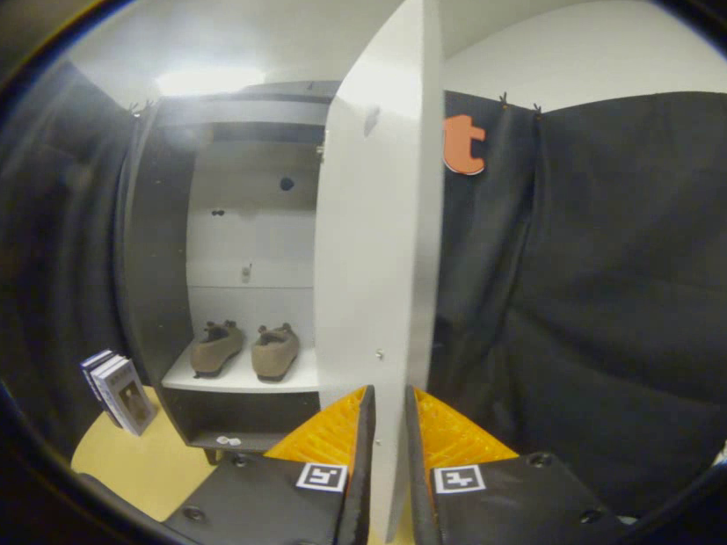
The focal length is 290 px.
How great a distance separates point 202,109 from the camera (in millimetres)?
400

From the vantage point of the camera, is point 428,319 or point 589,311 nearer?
point 428,319

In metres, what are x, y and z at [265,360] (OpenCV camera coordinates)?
(-0.201, 0.199, 0.528)

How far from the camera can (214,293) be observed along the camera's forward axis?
701 mm

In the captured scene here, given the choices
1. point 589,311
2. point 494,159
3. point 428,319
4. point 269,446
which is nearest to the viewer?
point 428,319

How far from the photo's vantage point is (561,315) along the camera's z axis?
2.528 feet

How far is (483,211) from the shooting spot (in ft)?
3.11

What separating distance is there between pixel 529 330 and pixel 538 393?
272mm

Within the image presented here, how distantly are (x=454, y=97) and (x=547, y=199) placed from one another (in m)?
0.58

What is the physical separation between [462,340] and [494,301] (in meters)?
0.21

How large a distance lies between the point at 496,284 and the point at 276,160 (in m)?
0.89

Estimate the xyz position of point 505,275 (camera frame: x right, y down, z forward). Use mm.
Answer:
(535, 13, 994)

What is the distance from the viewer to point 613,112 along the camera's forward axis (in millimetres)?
525

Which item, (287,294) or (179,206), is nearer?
(179,206)

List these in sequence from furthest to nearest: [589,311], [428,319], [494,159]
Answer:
1. [494,159]
2. [589,311]
3. [428,319]

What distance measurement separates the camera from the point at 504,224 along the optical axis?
0.93 meters

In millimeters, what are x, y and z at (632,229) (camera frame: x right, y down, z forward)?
(747, -145, 536)

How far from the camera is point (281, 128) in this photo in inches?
20.27

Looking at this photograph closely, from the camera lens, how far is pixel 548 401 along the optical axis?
750mm

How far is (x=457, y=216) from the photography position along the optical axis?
3.092 ft

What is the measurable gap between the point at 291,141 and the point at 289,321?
1.845 feet

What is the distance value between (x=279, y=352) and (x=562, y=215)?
3.197ft

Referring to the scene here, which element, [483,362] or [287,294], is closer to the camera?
[287,294]
